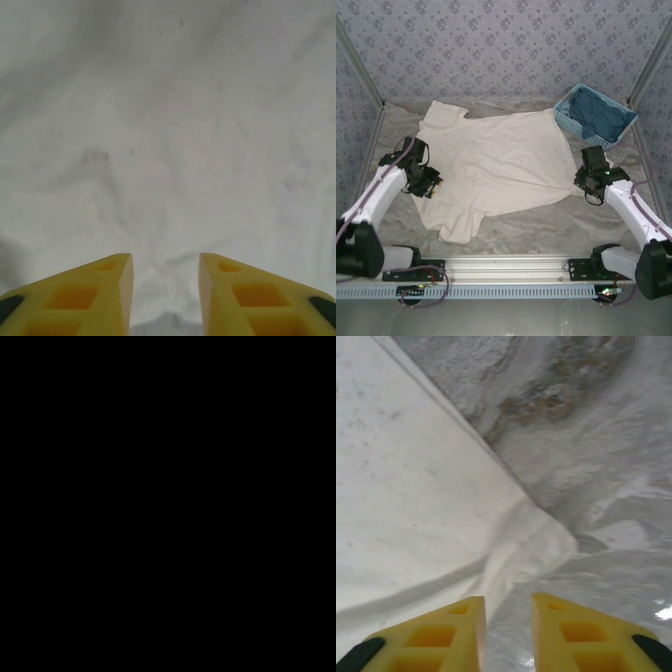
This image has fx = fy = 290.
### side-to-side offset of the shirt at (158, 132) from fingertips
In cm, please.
Left: 0.4 cm.

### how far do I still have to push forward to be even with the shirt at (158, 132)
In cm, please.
Approx. 9.6 cm.

